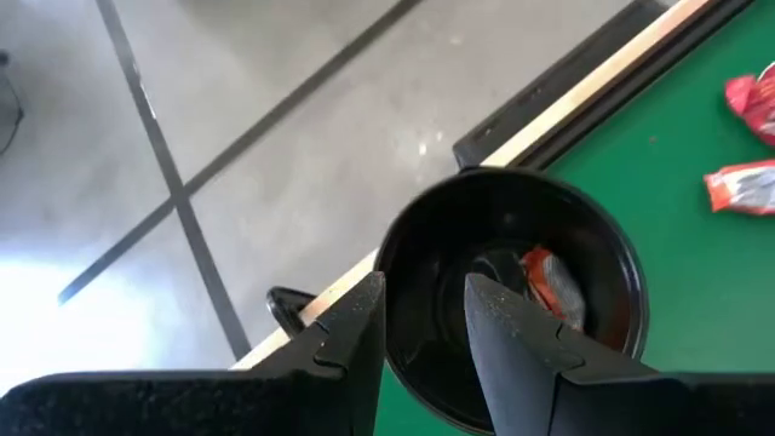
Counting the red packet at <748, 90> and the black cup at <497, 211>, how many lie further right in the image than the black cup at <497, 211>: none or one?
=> one
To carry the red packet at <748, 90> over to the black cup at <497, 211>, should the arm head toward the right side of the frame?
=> no
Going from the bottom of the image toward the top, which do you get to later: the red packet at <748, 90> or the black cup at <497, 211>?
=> the red packet
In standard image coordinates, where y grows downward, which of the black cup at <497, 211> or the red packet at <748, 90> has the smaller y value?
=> the red packet
